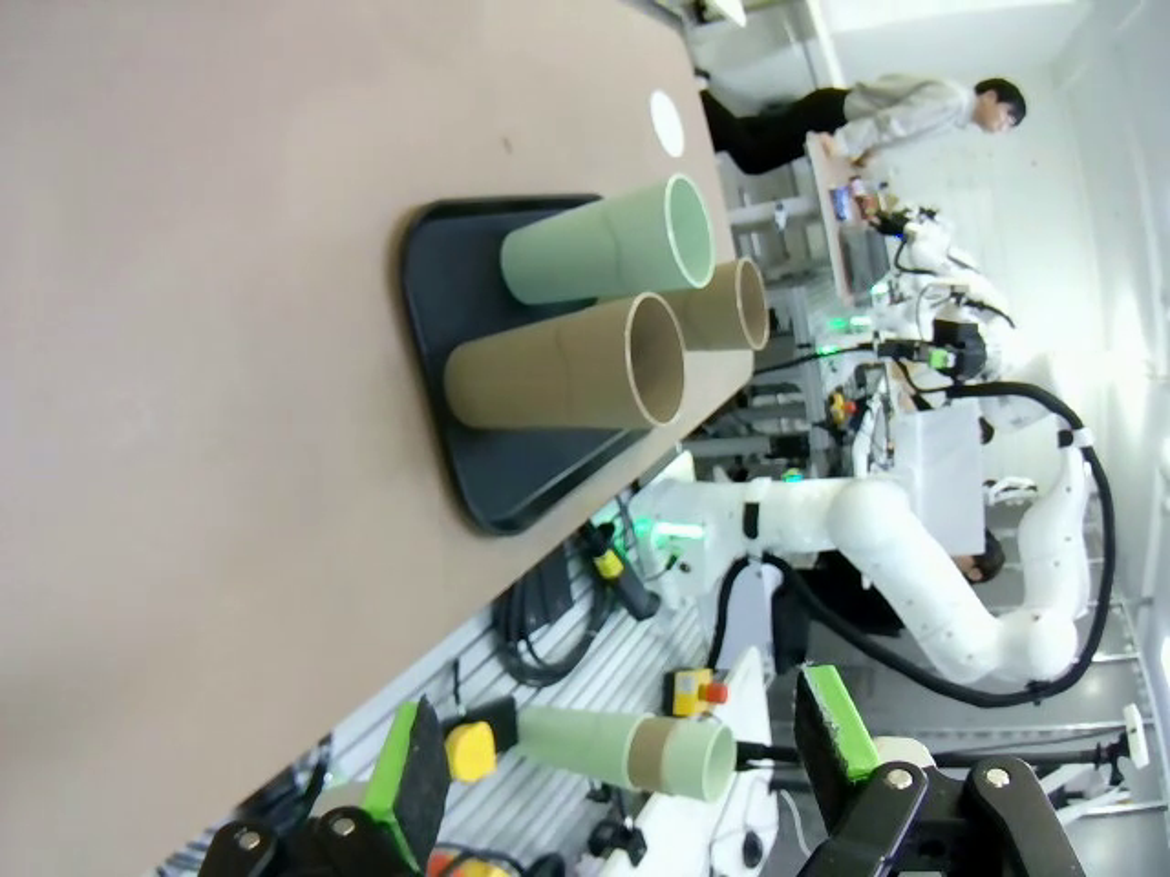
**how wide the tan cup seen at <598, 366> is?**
7.0 centimetres

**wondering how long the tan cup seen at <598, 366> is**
16.7 centimetres

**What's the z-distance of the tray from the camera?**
53.5 centimetres

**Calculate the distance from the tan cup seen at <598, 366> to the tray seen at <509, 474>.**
17.1 centimetres

